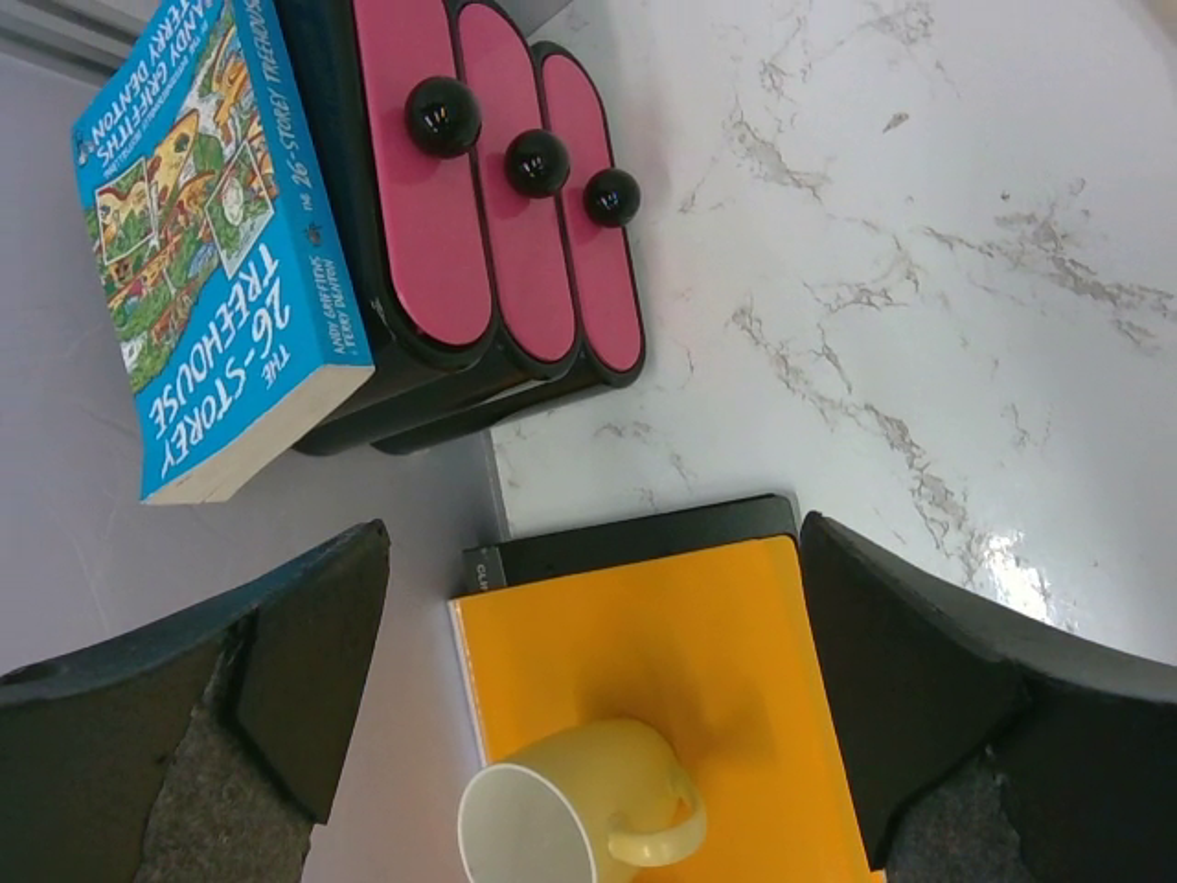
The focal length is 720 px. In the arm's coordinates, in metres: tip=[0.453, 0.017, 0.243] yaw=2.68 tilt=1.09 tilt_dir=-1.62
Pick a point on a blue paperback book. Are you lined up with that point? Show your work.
Blue paperback book: pixel (230, 298)
Where the gripper would land if it went straight down: (899, 508)
Offset right in the picture ≈ -0.183 m
Offset up in the picture ≈ 0.083 m
Picture right, in the arm's axes = (cos(yaw), sin(yaw)) = (cos(2.68), sin(2.68)) = (-0.895, 0.445)
Picture up, in the arm's axes = (-sin(yaw), cos(yaw)) = (-0.445, -0.895)
Move = offset right * picture right + offset up * picture up = -0.183 * (-0.895, 0.445) + 0.083 * (-0.445, -0.895) = (0.127, -0.156) m
Target = tip + move = (0.453, 0.017) + (0.127, -0.156) = (0.580, -0.139) m
Distance to move = sqrt(0.127^2 + (-0.156)^2) = 0.201 m
Lined up (within 0.02 m)? 0.201 >= 0.02, so no
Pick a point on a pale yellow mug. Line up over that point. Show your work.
Pale yellow mug: pixel (582, 804)
Where the gripper would land if it went straight down: (899, 508)
Offset right in the picture ≈ -0.111 m
Offset up in the picture ≈ -0.128 m
Picture right, in the arm's axes = (cos(yaw), sin(yaw)) = (cos(2.68), sin(2.68)) = (-0.895, 0.445)
Picture up, in the arm's axes = (-sin(yaw), cos(yaw)) = (-0.445, -0.895)
Move = offset right * picture right + offset up * picture up = -0.111 * (-0.895, 0.445) + (-0.128) * (-0.445, -0.895) = (0.156, 0.065) m
Target = tip + move = (0.453, 0.017) + (0.156, 0.065) = (0.609, 0.082) m
Distance to move = sqrt(0.156^2 + 0.065^2) = 0.169 m
Already lined up (within 0.02 m)? 0.169 >= 0.02, so no
